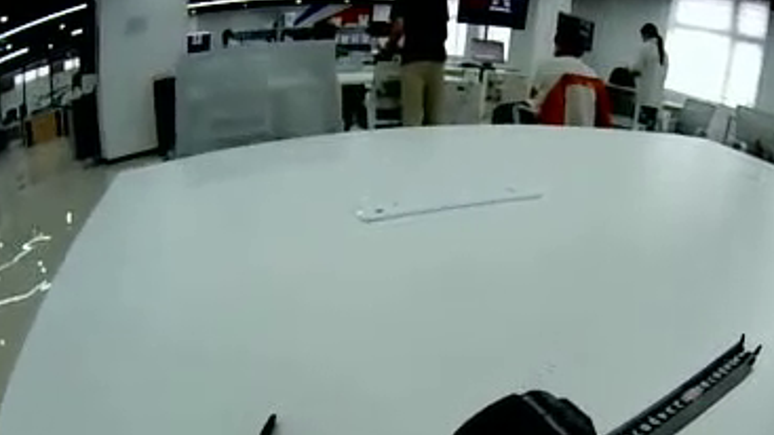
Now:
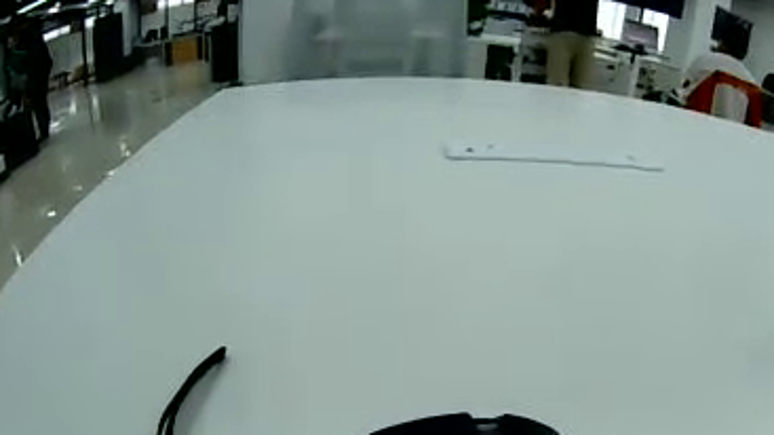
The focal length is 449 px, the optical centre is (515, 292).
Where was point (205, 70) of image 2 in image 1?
[67, 148]
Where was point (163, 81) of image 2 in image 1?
[26, 164]
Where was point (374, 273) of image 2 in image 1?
[357, 332]
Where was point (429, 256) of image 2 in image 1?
[391, 310]
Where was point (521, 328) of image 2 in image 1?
[481, 349]
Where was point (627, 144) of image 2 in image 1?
[504, 177]
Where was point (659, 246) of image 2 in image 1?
[555, 265]
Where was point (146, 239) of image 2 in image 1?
[135, 340]
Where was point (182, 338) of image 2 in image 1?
[227, 417]
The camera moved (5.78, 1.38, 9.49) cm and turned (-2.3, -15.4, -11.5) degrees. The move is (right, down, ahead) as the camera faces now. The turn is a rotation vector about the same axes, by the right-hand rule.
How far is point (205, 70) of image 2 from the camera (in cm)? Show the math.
Same point in image 1: (67, 148)
Lens distortion: too large to triangulate
Depth by eye ≈ 412.4 cm
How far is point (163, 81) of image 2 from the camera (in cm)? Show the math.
Same point in image 1: (26, 164)
Lens distortion: too large to triangulate
Depth by eye ≈ 349.7 cm
